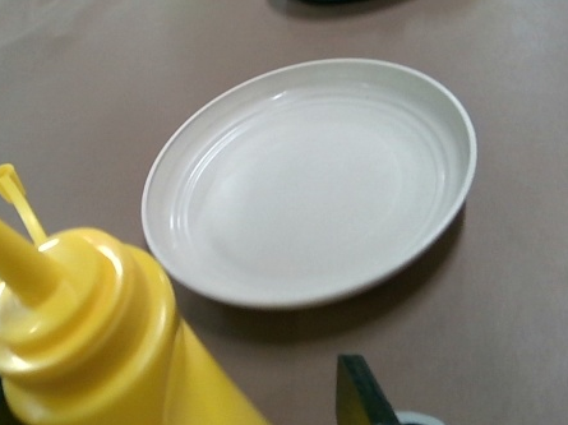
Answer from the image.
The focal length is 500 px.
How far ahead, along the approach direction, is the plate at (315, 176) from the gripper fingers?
0.153 meters
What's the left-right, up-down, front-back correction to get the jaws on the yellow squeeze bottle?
left 0.018 meters; up 0.028 meters; back 0.054 meters
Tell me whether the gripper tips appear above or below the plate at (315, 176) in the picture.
below
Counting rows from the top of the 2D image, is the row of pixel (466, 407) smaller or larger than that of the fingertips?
larger
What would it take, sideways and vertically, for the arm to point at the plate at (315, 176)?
right 0.067 meters; up 0.047 meters
